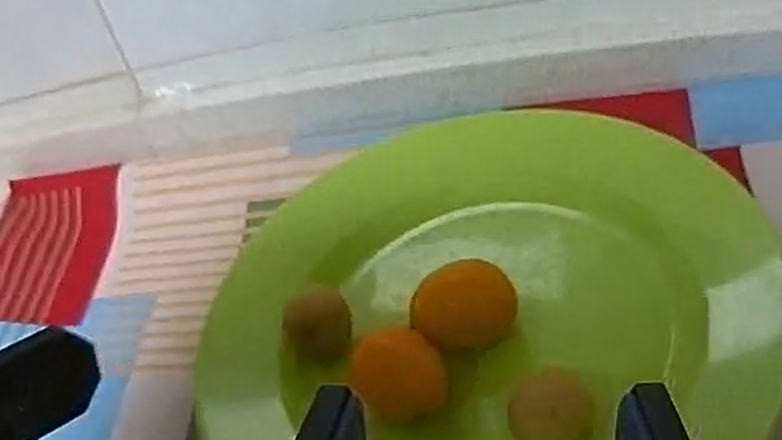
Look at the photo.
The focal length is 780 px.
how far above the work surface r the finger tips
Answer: 4.7in
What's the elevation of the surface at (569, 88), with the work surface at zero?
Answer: 0.8in
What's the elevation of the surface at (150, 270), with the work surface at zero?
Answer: 0.0in
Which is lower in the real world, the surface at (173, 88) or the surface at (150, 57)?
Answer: The surface at (173, 88)
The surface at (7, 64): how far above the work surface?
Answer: 3.1in
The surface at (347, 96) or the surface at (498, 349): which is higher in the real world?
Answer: The surface at (347, 96)
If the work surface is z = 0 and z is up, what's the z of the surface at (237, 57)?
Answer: 2.1in
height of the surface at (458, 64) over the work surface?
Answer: 1.5in
